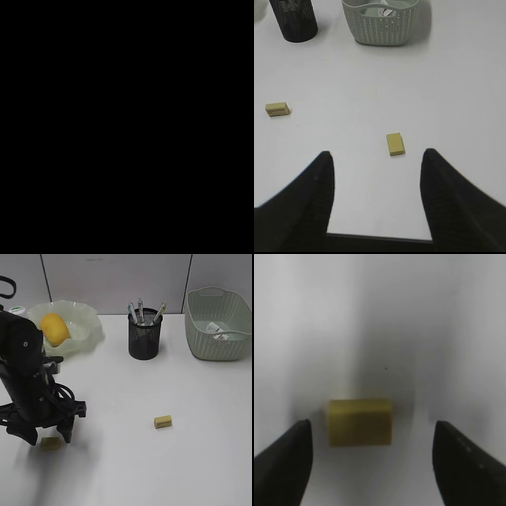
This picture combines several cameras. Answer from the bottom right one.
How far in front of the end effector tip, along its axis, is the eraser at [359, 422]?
0.9 cm
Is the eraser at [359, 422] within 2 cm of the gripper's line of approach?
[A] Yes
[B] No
[A]
